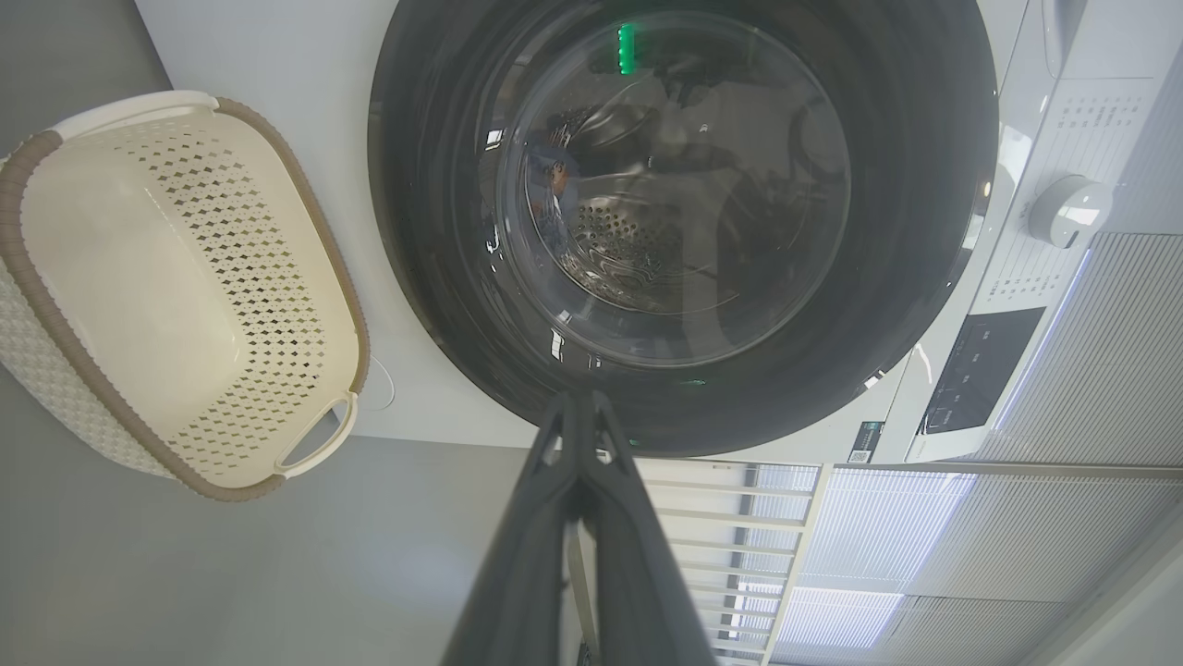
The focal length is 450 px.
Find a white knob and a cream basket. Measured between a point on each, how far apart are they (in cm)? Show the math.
White knob: pixel (1069, 211), depth: about 31.8 cm
Cream basket: pixel (182, 329), depth: about 42.0 cm
Difference in the image plane: about 75.4 cm
Depth difference = 42.0 - 31.8 = 10.2 cm
Distance = sqrt(difference in the image plane^2 + depth difference^2) = sqrt(75.4^2 + 10.2^2) = 76.1 cm
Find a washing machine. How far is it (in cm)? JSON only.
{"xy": [733, 211], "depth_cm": 37.9}
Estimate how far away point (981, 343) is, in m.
0.40
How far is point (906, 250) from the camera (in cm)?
32.1
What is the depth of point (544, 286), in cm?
43.3
